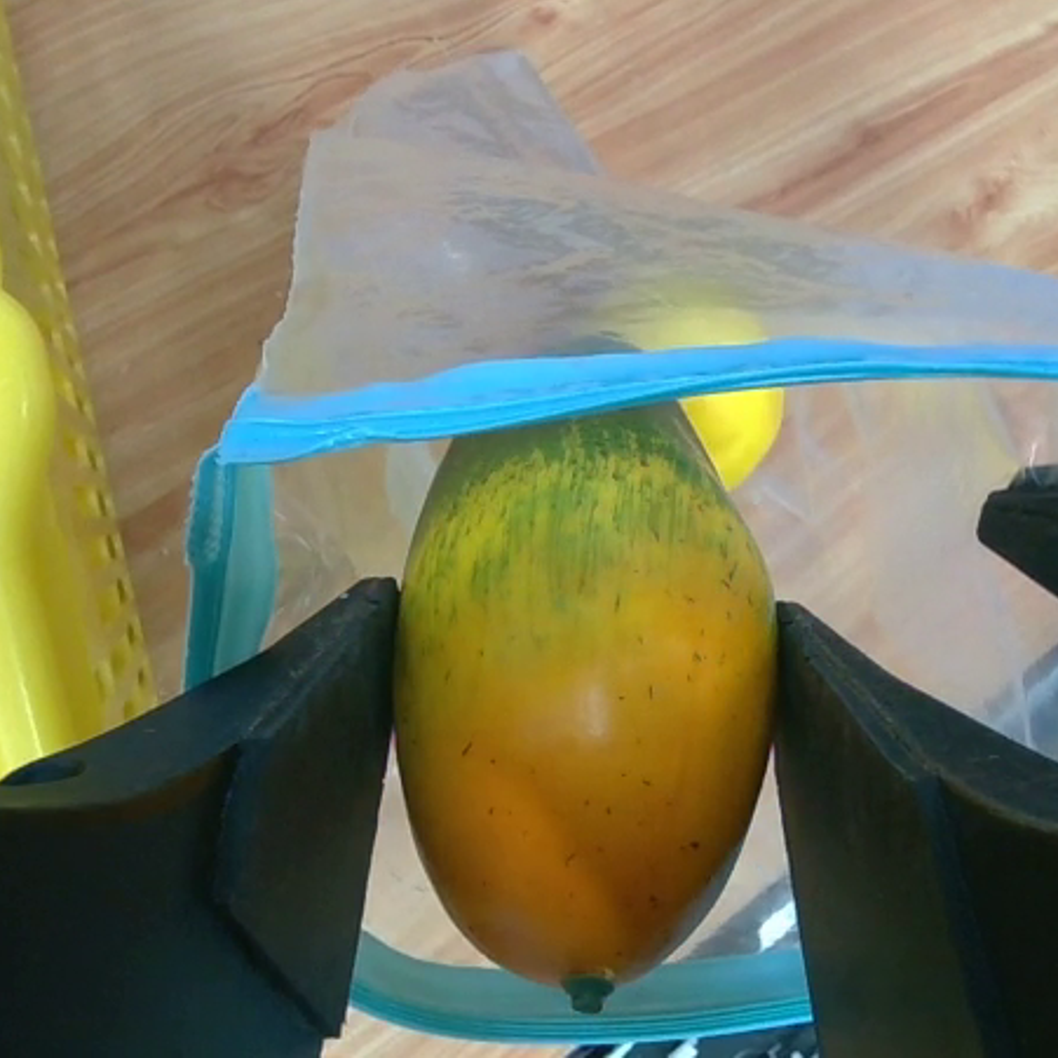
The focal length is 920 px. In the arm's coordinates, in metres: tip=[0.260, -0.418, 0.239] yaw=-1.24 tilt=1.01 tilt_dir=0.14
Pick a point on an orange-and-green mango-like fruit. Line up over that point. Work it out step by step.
Orange-and-green mango-like fruit: at (580, 683)
Going straight down, the gripper lands at: (584, 617)
Gap right in the image ≈ -0.011 m
Gap up in the image ≈ -0.007 m
Image right, in the arm's axes = (cos(yaw), sin(yaw)) = (cos(-1.24), sin(-1.24)) = (0.325, -0.946)
Image up, in the arm's axes = (-sin(yaw), cos(yaw)) = (0.946, 0.325)
Move = gap right × image right + gap up × image up = -0.011 × (0.325, -0.946) + (-0.007) × (0.946, 0.325) = (-0.010, 0.008) m
Goal = tip + move = (0.260, -0.418) + (-0.010, 0.008) = (0.250, -0.410) m
Length of the move = √((-0.010)² + 0.008²) = 0.013 m
Lined up before the move (within 0.02 m)? 0.013 < 0.02, so yes
